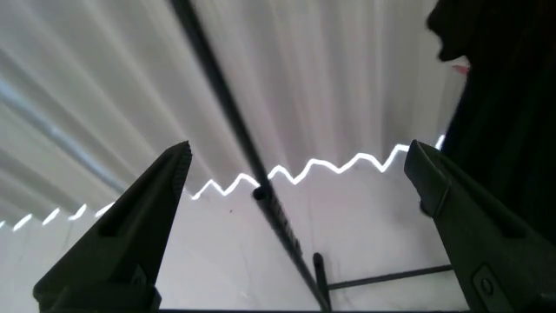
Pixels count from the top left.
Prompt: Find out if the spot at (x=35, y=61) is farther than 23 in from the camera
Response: Yes.

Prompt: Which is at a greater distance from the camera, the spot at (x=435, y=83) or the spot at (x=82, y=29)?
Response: spot at (x=435, y=83)

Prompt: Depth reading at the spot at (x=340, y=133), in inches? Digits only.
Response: 46.3

